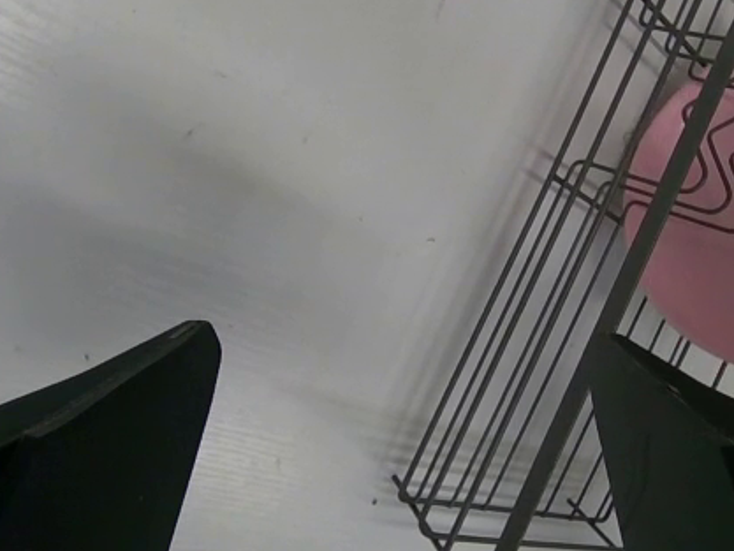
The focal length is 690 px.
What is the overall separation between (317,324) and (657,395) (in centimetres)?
24.3

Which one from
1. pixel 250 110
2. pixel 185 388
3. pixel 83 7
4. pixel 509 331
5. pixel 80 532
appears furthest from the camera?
pixel 509 331

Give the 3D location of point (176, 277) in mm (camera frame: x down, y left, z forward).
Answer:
(1, 78, 292)

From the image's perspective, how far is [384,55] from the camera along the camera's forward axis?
31.1 centimetres

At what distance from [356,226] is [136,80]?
4.60 inches

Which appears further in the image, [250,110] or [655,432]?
[250,110]

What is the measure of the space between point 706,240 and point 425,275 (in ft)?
0.558

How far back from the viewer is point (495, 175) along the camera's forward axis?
0.367 meters

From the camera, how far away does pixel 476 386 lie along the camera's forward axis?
407 mm

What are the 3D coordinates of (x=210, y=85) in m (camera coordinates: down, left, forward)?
(-0.075, 0.061, 0.276)

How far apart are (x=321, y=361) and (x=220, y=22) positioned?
162 mm

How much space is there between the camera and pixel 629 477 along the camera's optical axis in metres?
0.117

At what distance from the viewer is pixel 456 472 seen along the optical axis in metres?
0.419

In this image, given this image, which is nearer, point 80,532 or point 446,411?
point 80,532

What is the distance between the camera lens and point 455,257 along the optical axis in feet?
1.212

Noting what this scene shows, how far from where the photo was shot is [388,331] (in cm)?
36.0

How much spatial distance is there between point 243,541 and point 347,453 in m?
0.067

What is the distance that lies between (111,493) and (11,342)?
185 mm

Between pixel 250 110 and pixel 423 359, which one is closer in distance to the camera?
pixel 250 110

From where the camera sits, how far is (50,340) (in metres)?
0.274

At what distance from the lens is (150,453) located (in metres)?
0.121

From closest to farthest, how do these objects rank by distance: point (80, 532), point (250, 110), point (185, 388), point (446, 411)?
1. point (80, 532)
2. point (185, 388)
3. point (250, 110)
4. point (446, 411)

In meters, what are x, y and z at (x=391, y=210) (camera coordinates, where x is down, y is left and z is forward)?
(-0.032, -0.012, 0.338)
